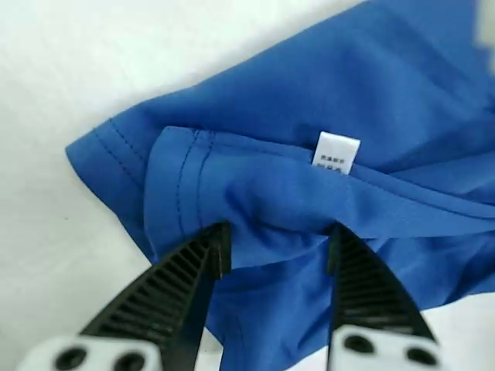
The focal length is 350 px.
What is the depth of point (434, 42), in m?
0.123
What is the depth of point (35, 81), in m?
0.126
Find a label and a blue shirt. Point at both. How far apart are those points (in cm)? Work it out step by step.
Label: at (336, 152), depth: about 13.2 cm
Blue shirt: at (402, 93), depth: about 12.8 cm
Offset in the image plane: about 3.1 cm
Depth offset = 13.2 - 12.8 = 0.4 cm
Total distance = sqrt(offset in the image plane^2 + depth offset^2) = sqrt(3.1^2 + 0.4^2) = 3.1 cm
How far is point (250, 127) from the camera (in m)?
0.131
